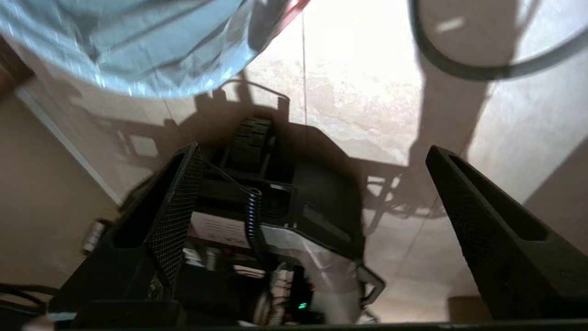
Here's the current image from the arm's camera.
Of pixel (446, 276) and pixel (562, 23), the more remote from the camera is pixel (446, 276).
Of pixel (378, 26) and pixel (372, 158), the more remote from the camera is pixel (372, 158).
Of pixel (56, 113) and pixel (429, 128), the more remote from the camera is pixel (56, 113).
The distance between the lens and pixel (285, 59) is 51.9 centimetres.
